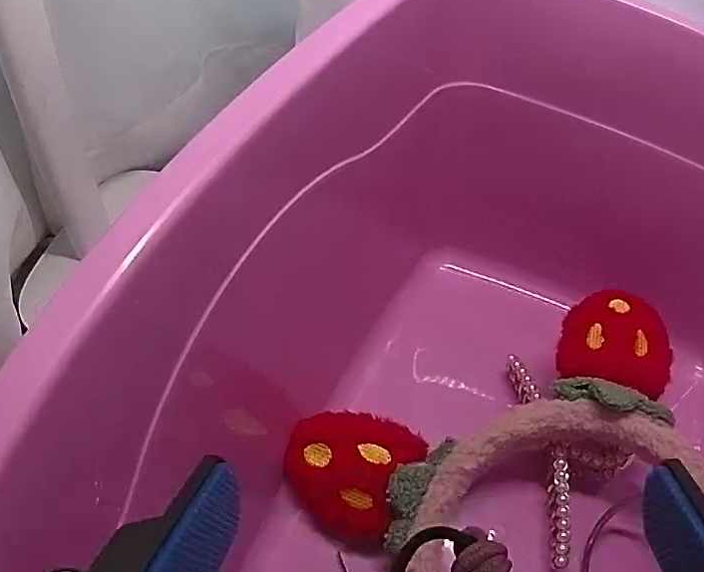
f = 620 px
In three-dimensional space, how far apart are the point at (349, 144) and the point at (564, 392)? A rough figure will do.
14 centimeters

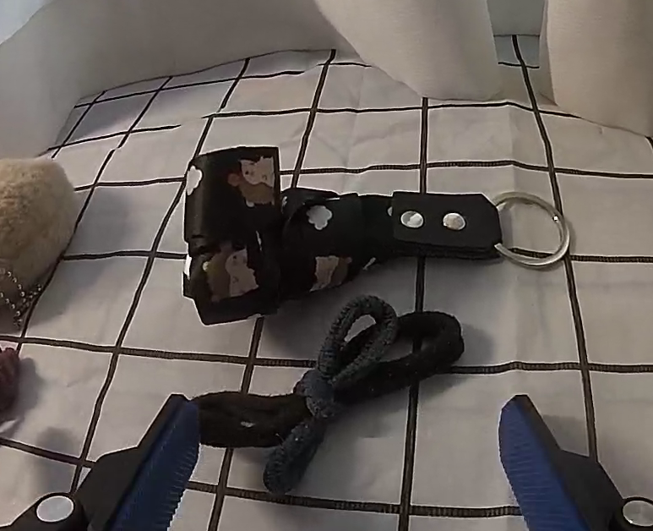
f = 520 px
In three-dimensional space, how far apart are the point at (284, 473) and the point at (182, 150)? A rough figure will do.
15 centimeters

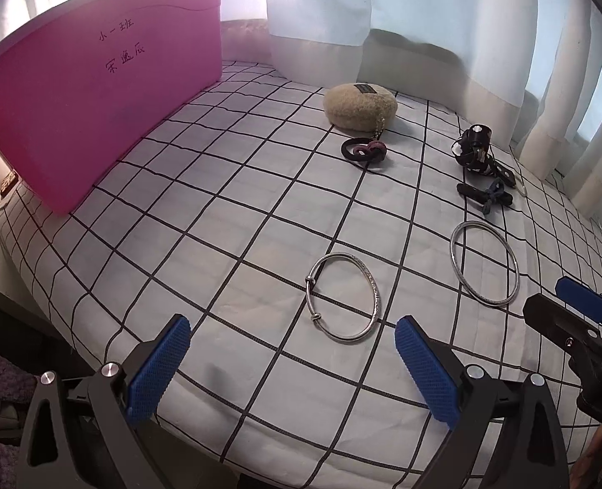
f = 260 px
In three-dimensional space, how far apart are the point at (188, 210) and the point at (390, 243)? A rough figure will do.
15 centimeters

